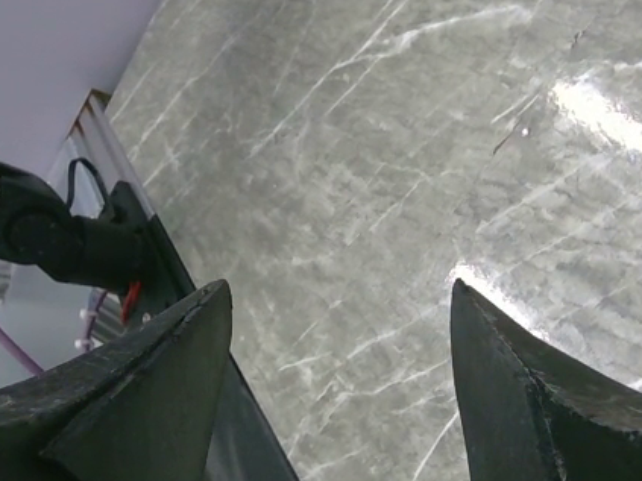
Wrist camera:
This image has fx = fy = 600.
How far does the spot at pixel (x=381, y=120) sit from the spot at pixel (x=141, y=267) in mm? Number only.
285
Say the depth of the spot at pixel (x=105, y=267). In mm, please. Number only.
542
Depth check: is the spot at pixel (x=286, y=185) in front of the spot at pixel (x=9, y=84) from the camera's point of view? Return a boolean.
true
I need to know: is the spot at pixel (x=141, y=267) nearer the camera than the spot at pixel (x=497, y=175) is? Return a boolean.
false
